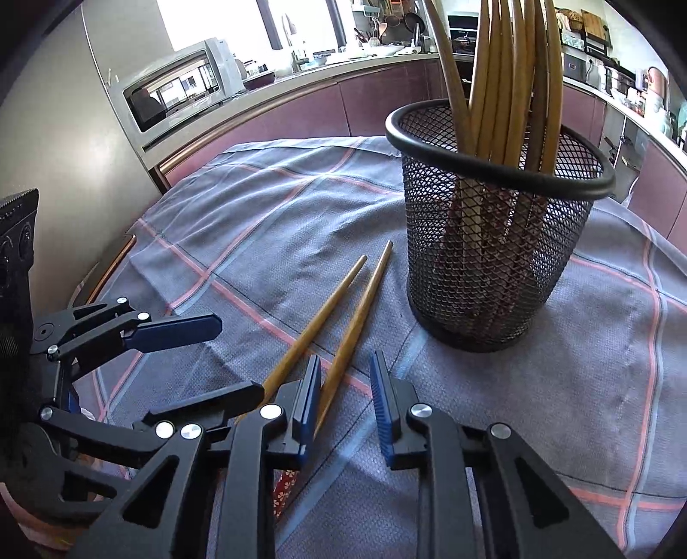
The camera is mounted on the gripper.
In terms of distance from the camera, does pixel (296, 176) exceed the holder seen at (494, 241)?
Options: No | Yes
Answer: Yes
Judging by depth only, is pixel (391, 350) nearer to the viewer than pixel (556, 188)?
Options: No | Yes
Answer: No
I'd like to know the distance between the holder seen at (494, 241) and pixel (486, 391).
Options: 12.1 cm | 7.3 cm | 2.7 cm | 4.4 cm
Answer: 7.3 cm
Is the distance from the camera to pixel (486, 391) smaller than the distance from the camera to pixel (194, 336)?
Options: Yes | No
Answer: Yes
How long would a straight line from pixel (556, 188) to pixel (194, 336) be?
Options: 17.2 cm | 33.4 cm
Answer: 17.2 cm
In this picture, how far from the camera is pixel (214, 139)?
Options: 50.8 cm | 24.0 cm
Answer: 50.8 cm
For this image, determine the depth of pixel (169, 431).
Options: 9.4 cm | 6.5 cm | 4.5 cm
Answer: 6.5 cm
